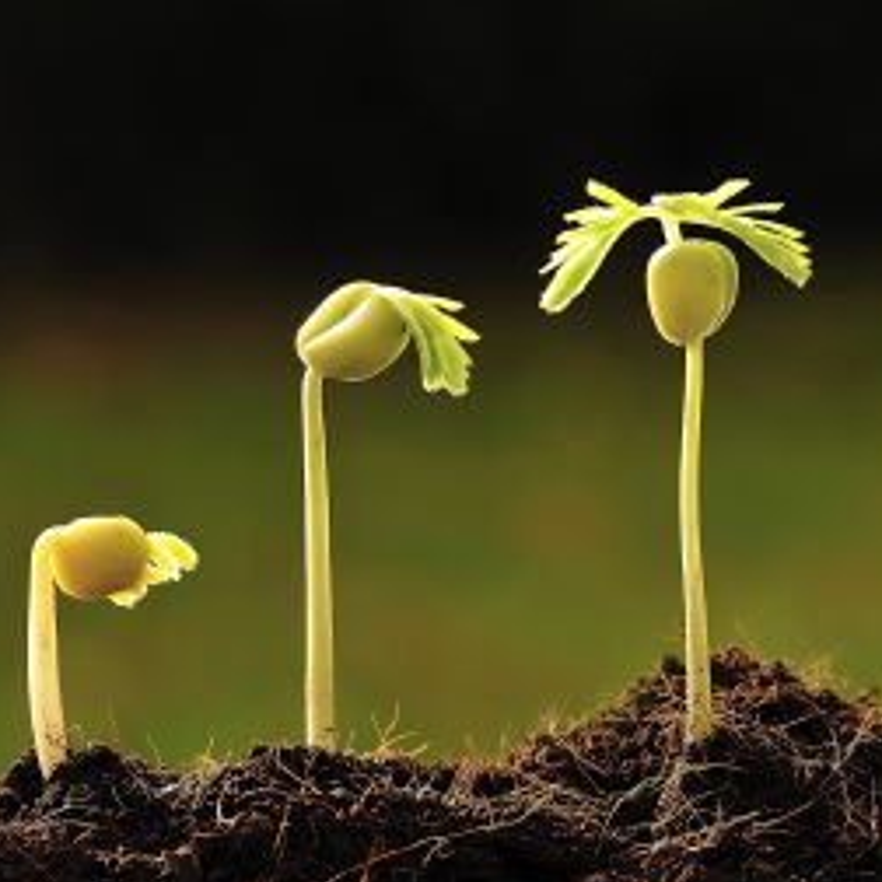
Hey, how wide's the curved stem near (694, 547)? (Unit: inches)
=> 0.1 in
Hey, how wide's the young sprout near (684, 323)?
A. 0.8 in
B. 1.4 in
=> B.
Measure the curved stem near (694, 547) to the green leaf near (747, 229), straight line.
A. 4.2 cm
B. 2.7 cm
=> A.
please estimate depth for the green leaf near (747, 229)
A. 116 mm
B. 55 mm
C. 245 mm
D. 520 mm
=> D.
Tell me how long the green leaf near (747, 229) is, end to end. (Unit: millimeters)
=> 20 mm
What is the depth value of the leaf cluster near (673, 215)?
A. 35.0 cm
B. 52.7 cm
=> B.
